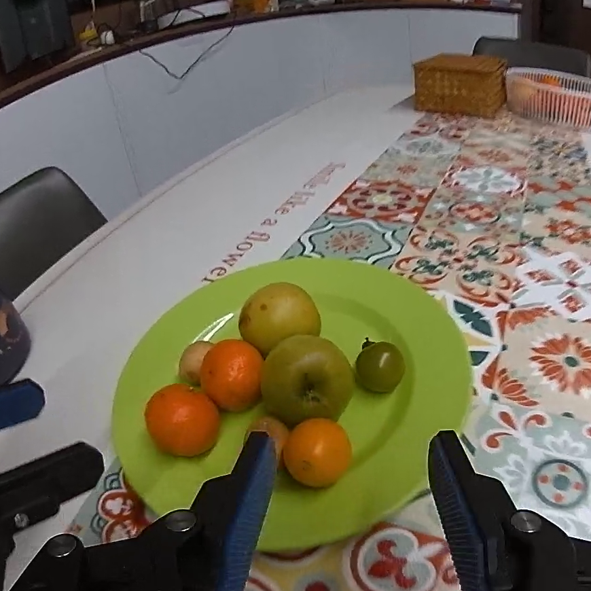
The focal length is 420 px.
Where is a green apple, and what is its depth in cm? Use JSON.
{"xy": [306, 371], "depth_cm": 20.5}
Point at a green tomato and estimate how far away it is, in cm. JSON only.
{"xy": [381, 365], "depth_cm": 23.1}
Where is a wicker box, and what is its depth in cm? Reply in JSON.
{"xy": [449, 83], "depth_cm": 65.8}
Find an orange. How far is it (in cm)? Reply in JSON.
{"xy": [181, 418], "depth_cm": 19.8}
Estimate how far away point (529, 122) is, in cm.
66.2
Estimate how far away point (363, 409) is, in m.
0.23
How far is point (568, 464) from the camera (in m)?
0.20
